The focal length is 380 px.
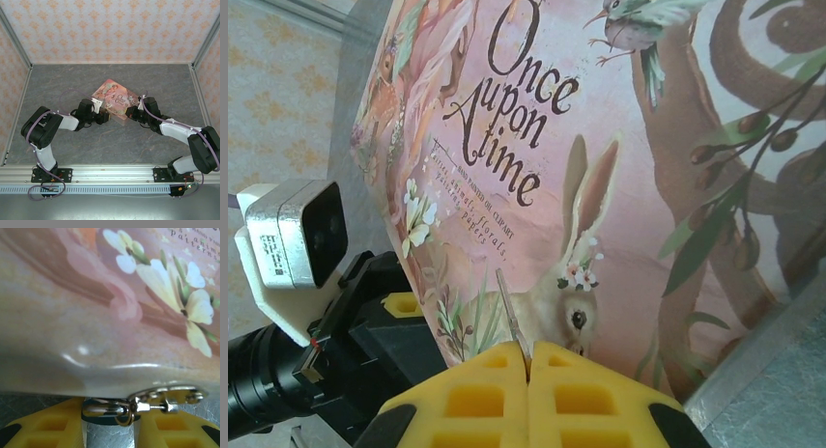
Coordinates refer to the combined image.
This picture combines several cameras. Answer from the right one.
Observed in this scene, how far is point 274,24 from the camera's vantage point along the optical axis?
65.1 centimetres

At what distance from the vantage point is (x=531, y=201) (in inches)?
4.38

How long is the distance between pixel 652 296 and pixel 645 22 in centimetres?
6.5

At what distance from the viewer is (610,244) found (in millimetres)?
92

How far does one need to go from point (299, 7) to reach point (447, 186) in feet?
2.380

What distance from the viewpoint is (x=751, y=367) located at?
138 millimetres

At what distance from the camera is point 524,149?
0.381 ft

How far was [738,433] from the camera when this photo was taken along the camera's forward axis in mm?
139

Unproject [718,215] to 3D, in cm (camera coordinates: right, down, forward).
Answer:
(3.9, -0.2, 7.5)

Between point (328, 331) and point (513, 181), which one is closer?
point (513, 181)

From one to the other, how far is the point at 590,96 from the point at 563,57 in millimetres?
18

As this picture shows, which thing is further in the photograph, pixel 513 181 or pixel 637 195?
pixel 513 181

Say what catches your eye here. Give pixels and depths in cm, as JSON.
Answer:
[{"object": "key", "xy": [509, 315], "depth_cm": 11.3}]

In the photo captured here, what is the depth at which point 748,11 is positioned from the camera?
2.95 inches

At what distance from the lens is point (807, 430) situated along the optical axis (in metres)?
0.124

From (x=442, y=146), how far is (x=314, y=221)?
0.236 feet

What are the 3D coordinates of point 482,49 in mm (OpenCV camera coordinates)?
(-16, -65, 139)

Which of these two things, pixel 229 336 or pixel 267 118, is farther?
pixel 267 118
